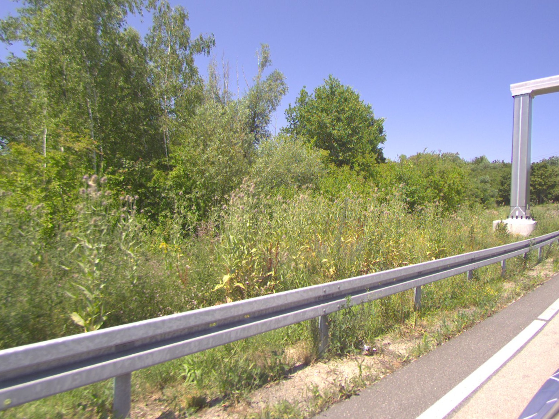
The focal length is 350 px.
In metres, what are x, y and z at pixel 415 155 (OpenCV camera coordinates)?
(9.06, -3.49, 22.99)

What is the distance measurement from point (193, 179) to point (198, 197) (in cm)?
60

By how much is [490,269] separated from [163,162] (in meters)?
10.4

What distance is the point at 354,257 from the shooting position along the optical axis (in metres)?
7.10

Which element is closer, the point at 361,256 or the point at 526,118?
the point at 361,256

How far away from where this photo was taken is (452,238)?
10.4 metres

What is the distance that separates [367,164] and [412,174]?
2631 mm

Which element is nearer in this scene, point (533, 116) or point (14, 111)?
point (14, 111)

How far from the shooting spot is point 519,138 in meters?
18.1

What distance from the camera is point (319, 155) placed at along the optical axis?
1994 centimetres

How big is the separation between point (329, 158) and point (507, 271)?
45.6 feet

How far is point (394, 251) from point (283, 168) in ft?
28.3

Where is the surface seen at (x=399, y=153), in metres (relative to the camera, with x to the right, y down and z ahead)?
(8.36, -3.77, 24.13)

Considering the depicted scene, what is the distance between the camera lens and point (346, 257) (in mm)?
6837

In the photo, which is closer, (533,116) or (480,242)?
(480,242)

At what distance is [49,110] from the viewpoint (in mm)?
10423

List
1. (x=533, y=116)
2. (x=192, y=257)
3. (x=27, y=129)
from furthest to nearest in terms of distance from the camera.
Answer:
1. (x=533, y=116)
2. (x=27, y=129)
3. (x=192, y=257)

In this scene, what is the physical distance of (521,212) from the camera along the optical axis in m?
17.9

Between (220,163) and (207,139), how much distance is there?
4.08 ft

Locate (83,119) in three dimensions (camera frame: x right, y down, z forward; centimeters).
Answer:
(-591, -261, 1047)

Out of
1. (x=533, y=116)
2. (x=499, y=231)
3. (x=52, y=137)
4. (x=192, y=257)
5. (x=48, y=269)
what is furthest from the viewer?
(x=533, y=116)

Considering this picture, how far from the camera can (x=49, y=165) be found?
9.77 metres

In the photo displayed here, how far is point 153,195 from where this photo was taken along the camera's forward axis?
36.0 ft
